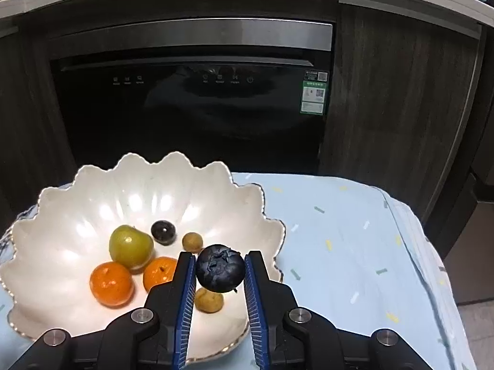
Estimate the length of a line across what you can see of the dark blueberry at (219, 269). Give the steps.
Actual size: about 1.9 cm
Opposite edges: (209, 290), (230, 248)
Apparent size = sqrt((230 - 209)^2 + (290 - 248)^2) = 47 px
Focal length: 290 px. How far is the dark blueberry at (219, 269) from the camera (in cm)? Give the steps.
Distance from the camera = focal length * actual size / apparent size = 290 * 1.9 / 47 = 11.7 cm
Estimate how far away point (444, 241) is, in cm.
53.2
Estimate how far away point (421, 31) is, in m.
0.377
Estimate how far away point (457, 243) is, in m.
0.487
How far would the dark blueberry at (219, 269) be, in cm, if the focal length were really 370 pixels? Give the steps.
Distance from the camera = focal length * actual size / apparent size = 370 * 1.9 / 47 = 15.0 cm
